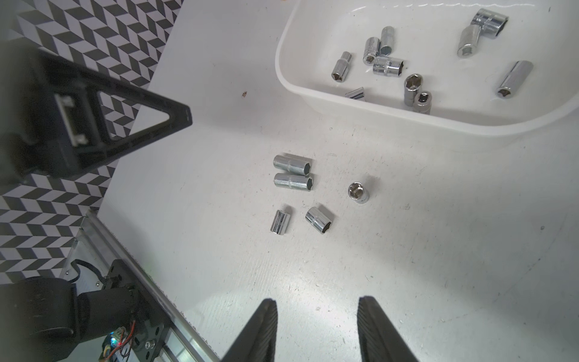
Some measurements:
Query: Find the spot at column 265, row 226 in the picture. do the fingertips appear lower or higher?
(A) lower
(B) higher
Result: (A) lower
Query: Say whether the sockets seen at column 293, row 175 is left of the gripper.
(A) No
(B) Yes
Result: (B) Yes
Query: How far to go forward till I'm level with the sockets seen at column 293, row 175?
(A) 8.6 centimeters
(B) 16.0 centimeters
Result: (B) 16.0 centimeters
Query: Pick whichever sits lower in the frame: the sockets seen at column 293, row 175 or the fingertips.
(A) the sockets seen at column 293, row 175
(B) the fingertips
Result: (B) the fingertips
